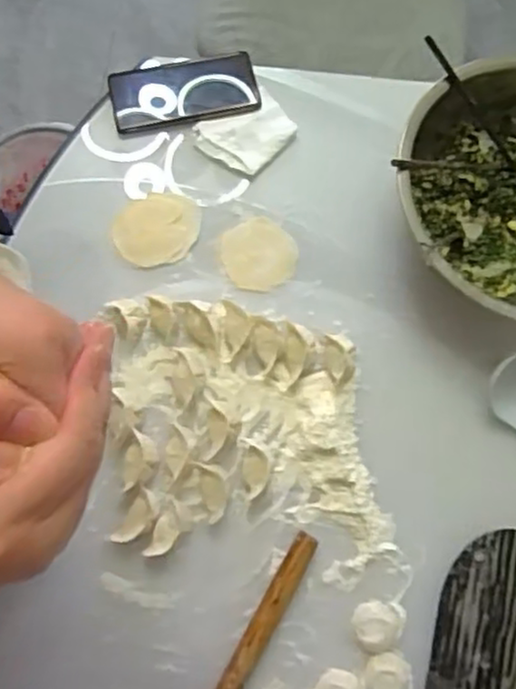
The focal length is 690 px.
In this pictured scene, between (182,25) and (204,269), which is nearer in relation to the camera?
(204,269)

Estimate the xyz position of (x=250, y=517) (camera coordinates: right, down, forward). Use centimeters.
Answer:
(-0.7, 15.6, 69.9)

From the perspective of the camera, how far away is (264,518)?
2.296 feet

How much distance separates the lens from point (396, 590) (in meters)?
0.696

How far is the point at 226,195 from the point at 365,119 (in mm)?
190

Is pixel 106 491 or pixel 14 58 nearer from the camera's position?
pixel 106 491

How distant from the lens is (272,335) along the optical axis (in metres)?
0.700

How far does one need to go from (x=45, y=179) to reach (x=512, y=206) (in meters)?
0.507

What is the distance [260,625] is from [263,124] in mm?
487

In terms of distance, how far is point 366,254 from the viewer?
74.6 cm

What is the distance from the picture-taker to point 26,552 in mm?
269

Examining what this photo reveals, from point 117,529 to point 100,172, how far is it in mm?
359

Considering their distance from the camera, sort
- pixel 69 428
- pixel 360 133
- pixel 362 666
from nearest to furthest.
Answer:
pixel 69 428 < pixel 362 666 < pixel 360 133

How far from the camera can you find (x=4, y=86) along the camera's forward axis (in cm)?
159.3

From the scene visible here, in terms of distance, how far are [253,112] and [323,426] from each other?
345 millimetres

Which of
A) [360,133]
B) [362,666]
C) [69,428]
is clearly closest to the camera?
[69,428]

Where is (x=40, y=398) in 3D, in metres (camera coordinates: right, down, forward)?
(-0.083, 0.019, 0.272)

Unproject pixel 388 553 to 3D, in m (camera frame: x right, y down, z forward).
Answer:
(0.121, 0.186, 0.700)

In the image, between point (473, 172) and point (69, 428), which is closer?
point (69, 428)

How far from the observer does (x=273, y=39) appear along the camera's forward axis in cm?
109.0

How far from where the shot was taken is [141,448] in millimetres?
673

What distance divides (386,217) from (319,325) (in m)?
0.148

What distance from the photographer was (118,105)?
0.738 meters
